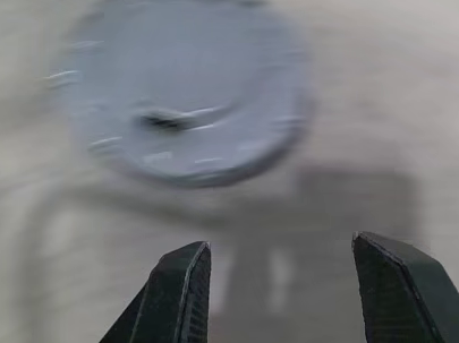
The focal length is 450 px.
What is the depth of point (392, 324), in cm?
7.7
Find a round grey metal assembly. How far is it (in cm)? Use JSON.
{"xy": [207, 119], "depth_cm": 14.4}
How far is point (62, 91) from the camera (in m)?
0.15
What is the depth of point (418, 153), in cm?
15.1
